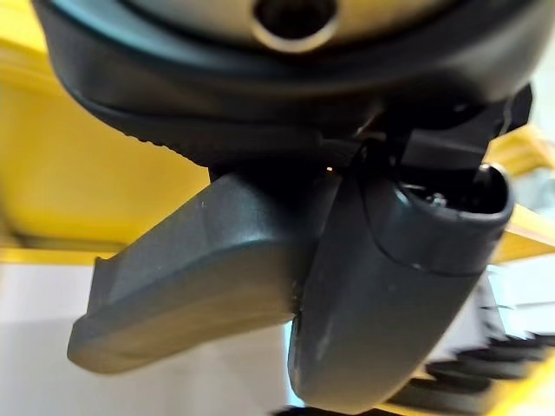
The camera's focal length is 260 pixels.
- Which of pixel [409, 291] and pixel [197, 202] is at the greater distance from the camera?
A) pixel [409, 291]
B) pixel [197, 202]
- B)
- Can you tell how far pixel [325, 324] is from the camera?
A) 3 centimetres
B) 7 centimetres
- B)
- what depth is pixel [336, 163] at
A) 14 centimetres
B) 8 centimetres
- B)
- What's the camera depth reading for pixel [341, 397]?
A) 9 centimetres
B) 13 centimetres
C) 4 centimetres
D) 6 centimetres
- A)
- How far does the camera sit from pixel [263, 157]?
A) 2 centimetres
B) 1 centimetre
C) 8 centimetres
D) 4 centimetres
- C)
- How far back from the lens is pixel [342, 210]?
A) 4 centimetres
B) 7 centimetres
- B)
